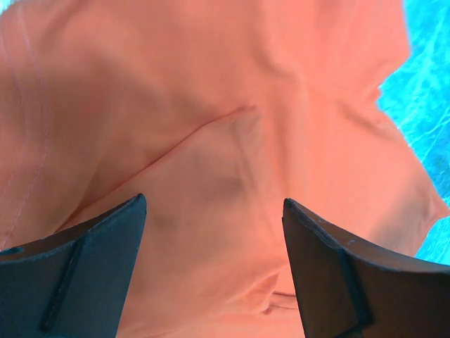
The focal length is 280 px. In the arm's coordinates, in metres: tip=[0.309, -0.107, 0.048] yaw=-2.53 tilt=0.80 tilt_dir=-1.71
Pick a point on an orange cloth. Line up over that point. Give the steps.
Orange cloth: at (219, 108)
Where the gripper would land: (184, 184)
Gap right in the picture ~ 0.025 m
Gap up in the picture ~ 0.046 m
Picture right, in the arm's axes = (cos(yaw), sin(yaw)) = (cos(-2.53), sin(-2.53)) = (-0.819, -0.574)
Picture up, in the arm's axes = (-sin(yaw), cos(yaw)) = (0.574, -0.819)
Move = gap right * picture right + gap up * picture up = 0.025 * (-0.819, -0.574) + 0.046 * (0.574, -0.819) = (0.006, -0.052) m
New position = tip + move = (0.309, -0.107) + (0.006, -0.052) = (0.315, -0.159) m
Distance to move = sqrt(0.006**2 + (-0.052)**2) = 0.052 m
Lined up to begin with (within 0.02 m)? 0.052 >= 0.02, so no
